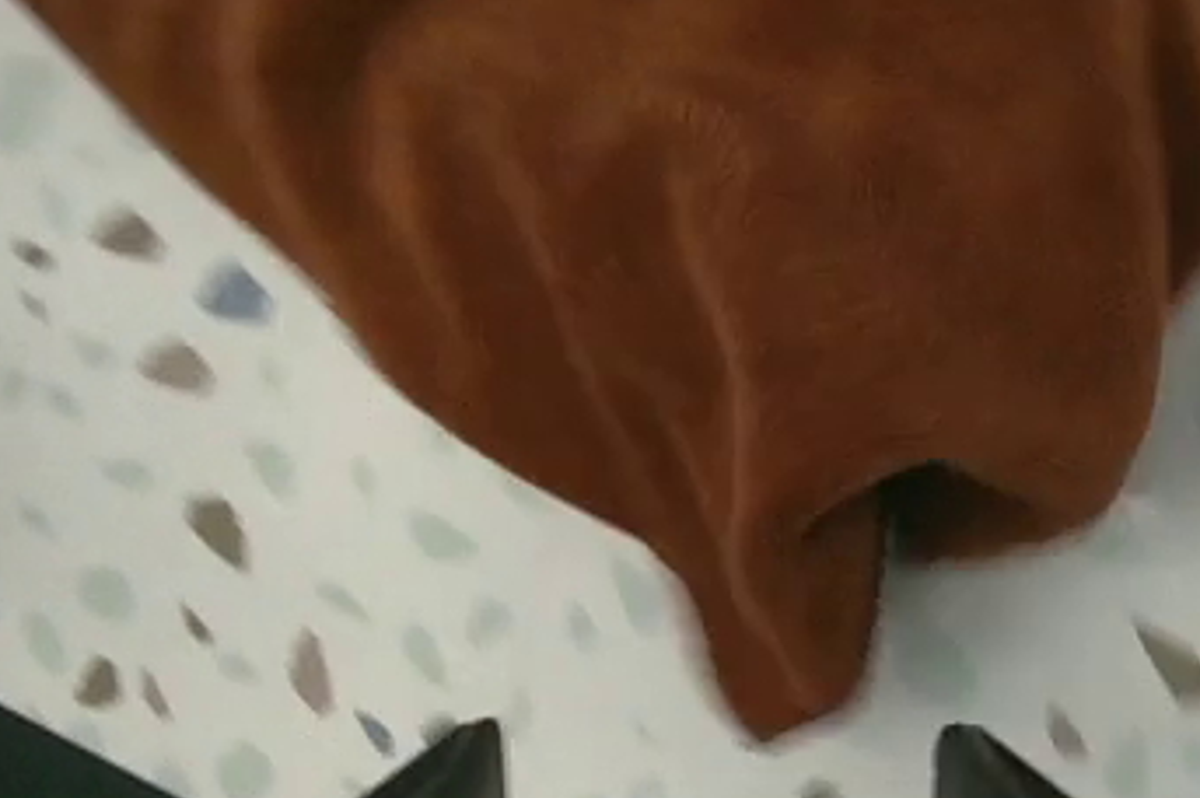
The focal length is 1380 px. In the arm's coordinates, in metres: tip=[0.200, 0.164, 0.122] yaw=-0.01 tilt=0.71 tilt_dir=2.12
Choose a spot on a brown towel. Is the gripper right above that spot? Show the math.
Brown towel: at (739, 113)
Going straight down, the gripper lands at: (966, 541)
Error right in the image ≈ -0.032 m
Error up in the image ≈ 0.070 m
Image right, in the arm's axes = (cos(yaw), sin(yaw)) = (cos(-0.01), sin(-0.01)) = (1.000, -0.010)
Image up, in the arm's axes = (-sin(yaw), cos(yaw)) = (0.010, 1.000)
Move = error right × image right + error up × image up = -0.032 × (1.000, -0.010) + 0.070 × (0.010, 1.000) = (-0.031, 0.070) m
Target = tip + move = (0.200, 0.164) + (-0.031, 0.070) = (0.169, 0.234) m
Length of the move = √((-0.031)² + 0.070²) = 0.077 m
Lined up (within 0.02 m)? 0.077 ≥ 0.02, so no
